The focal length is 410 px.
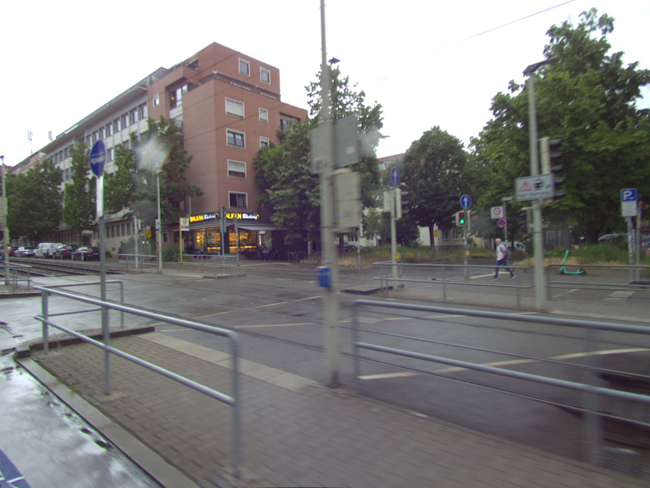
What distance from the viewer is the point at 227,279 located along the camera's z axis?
1733 centimetres

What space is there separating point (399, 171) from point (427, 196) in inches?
162

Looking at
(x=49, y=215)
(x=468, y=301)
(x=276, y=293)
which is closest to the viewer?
(x=468, y=301)

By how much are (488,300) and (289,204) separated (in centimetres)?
1877

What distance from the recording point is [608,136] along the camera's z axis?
1960 cm

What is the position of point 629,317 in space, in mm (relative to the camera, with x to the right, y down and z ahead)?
(5665, 1336, 7868)

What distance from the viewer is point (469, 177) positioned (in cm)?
4016

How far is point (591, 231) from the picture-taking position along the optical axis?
1210 inches

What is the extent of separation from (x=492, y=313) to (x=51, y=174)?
6287cm

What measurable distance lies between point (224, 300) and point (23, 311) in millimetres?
4763

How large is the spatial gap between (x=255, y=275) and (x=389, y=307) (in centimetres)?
1189

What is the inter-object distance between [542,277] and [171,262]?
26.1 metres

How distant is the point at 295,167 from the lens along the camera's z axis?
28666 millimetres

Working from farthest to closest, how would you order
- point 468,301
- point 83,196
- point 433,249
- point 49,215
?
point 49,215 → point 83,196 → point 433,249 → point 468,301

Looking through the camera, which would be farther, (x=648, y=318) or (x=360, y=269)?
(x=360, y=269)

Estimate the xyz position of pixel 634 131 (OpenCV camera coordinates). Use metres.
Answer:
(14.62, -5.15, 19.97)

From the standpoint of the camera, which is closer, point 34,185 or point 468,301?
point 468,301

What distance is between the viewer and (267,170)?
35.2 m

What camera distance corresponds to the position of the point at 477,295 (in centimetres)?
1143

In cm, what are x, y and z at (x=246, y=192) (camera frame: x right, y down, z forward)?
(-743, -471, 3774)

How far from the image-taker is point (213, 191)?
117ft

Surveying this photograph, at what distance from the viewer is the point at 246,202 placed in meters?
37.6

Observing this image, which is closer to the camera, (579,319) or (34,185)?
(579,319)
